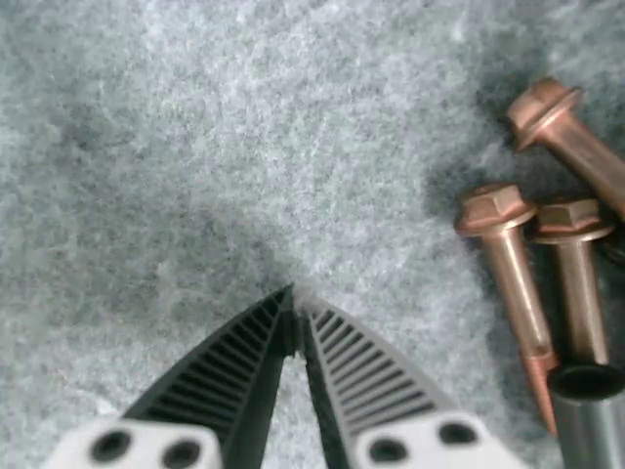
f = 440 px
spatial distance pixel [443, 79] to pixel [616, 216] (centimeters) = 5.6
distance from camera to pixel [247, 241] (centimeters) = 13.0
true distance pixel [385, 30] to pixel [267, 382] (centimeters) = 9.6
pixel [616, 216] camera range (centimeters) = 11.0
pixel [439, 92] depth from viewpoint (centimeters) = 12.0
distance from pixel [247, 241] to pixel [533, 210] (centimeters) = 7.7
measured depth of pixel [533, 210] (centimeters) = 10.9
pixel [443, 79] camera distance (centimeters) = 12.0
